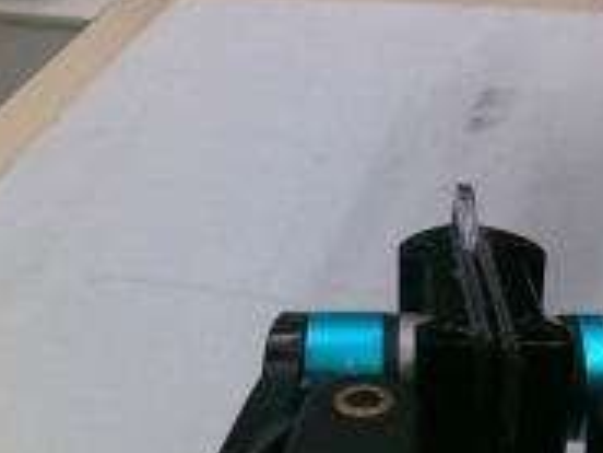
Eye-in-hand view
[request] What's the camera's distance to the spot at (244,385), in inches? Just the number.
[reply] 12.9
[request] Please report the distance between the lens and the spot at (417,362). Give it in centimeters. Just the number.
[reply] 8.2
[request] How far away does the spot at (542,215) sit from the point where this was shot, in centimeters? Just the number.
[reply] 37.7
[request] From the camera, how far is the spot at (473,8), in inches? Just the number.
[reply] 22.1
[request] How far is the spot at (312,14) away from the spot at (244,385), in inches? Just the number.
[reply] 14.0
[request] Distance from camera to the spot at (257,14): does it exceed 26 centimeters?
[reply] Yes
